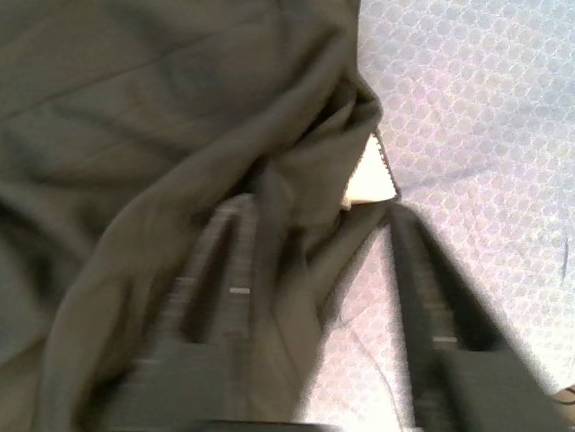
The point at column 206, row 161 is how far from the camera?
0.155 metres

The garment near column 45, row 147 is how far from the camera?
0.151 metres

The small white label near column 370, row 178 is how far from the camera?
0.187 metres

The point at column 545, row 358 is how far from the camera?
0.249 metres

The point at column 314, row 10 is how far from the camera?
0.151 metres

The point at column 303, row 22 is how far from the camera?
0.152 metres

